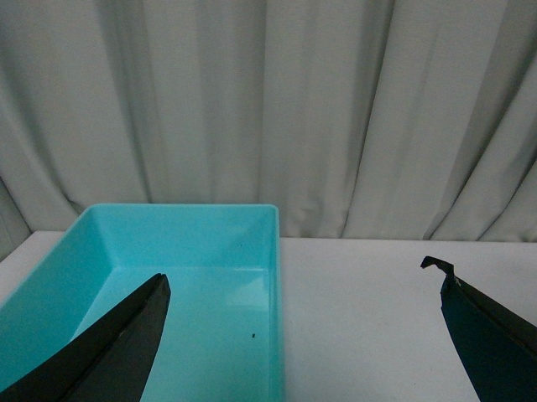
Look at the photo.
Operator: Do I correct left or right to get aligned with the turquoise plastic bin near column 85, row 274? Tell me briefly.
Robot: Should be left.
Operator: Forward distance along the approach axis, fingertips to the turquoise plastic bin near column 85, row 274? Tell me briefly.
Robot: 9.0 inches forward.
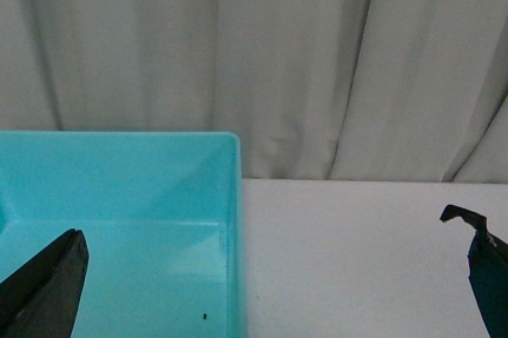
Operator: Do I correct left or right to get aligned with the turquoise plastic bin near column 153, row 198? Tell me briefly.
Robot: Should be left.
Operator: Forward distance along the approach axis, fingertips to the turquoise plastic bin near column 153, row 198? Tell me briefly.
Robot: 11.3 inches forward.
